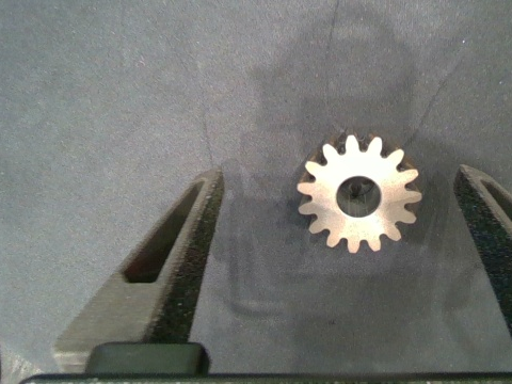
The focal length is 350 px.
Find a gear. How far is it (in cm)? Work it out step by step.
Position in the image: (361, 195)
Opposite edges: (346, 240), (373, 138)
Apparent span = sqrt((373 - 346)**2 + (240 - 138)**2) = 106 px
True span ~ 3.6 cm
Depth = focal length * true span / apparent span = 350 * 3.6 / 106 = 11.9 cm
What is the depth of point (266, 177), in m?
0.145
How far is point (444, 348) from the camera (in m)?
0.163
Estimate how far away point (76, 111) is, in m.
0.145
